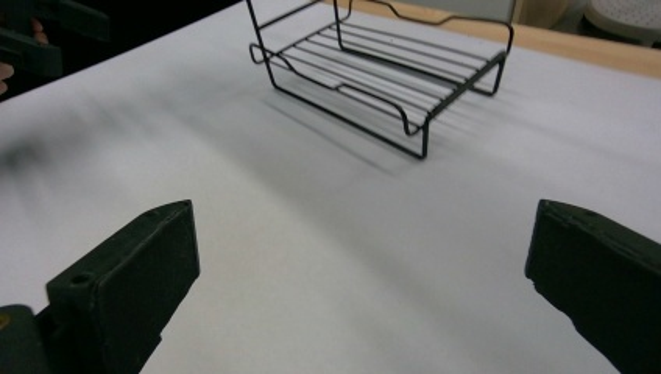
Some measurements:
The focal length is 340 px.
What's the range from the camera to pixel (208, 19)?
I'd say 56.8 cm.
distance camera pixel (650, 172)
It's about 22.5 cm away.
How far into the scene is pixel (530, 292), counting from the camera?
Close to 18.2 cm.
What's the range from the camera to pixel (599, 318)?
Close to 7.2 cm.
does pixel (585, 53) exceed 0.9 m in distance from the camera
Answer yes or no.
no
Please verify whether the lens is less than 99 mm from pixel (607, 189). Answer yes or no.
no
